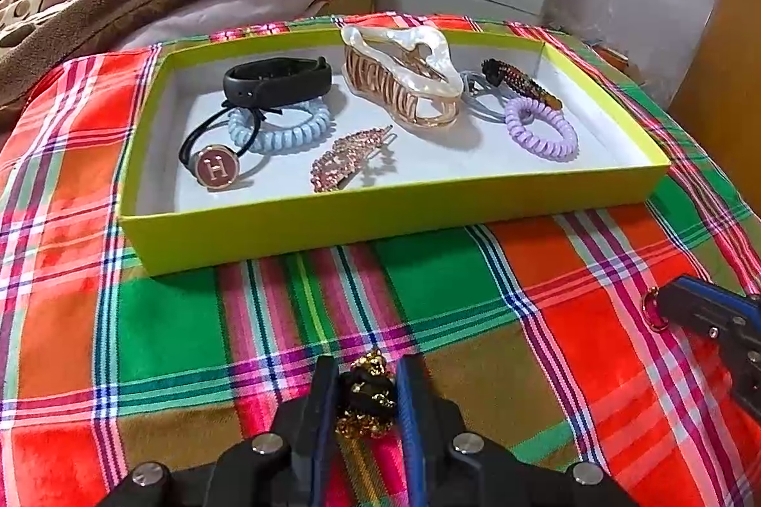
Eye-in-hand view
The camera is 13 cm above the table.
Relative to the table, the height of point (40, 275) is 0 cm.
